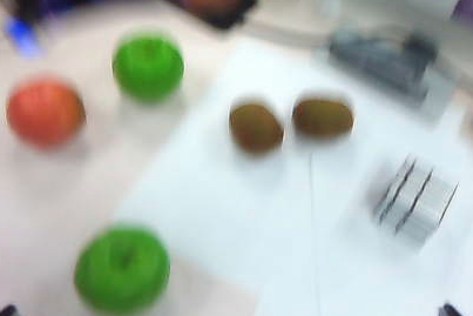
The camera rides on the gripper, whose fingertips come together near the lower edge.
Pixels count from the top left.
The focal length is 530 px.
What lateral offset do the fingertips have to make up to be aligned with the apple located at x=123, y=264?

The left/right gap between the gripper fingers and the apple located at x=123, y=264 measures 0.127 m to the left.

How far forward until the jaws are level with the apple located at x=123, y=264?

Measured along the approach axis, the fingertips are short of the apple located at x=123, y=264 by 0.247 m.

